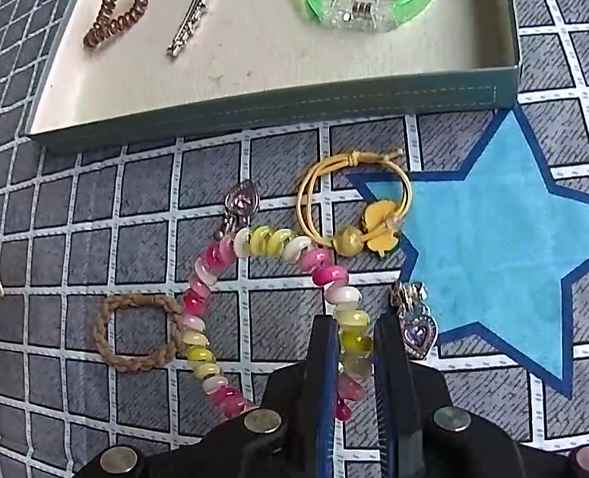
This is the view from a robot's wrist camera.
Depth to the point at column 220, row 11, please. I need it in cm. Spell it out.
Answer:
Twenty-seven centimetres.
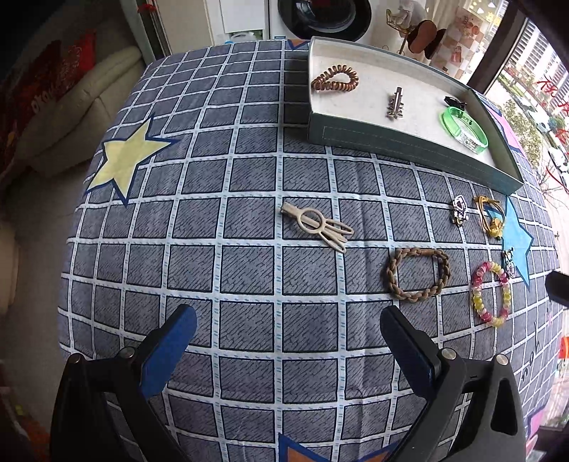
Depth to the point at column 260, row 177, please. I need it in cm. Spell it out.
Answer:
Seventeen centimetres.
